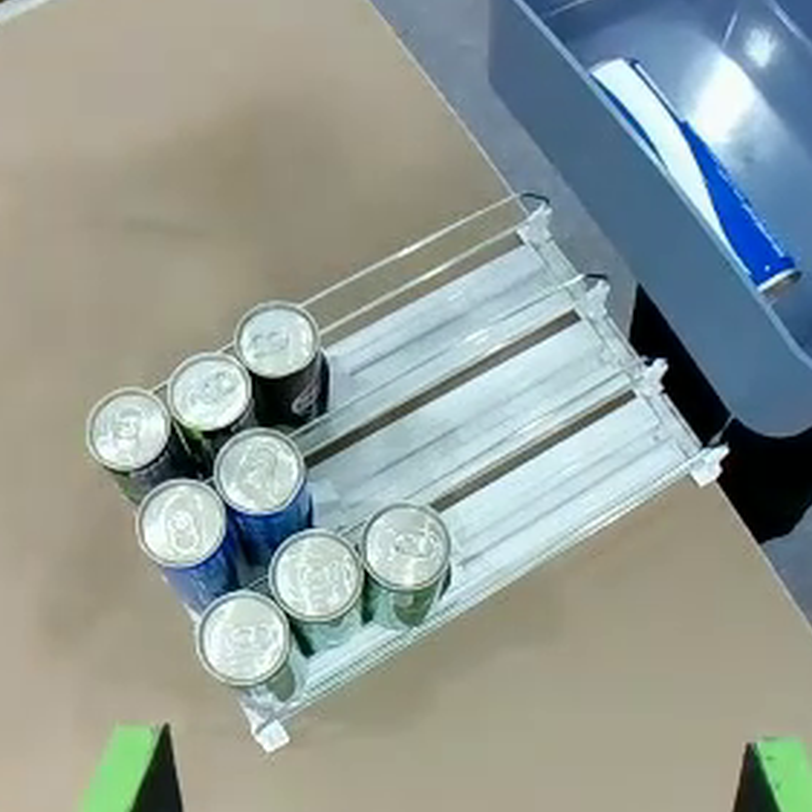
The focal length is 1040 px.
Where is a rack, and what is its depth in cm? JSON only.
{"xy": [495, 400], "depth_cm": 75.5}
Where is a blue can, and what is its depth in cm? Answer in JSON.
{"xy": [189, 536], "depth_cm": 57.1}
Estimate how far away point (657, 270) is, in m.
0.50
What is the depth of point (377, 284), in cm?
78.5
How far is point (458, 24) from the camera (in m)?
1.95
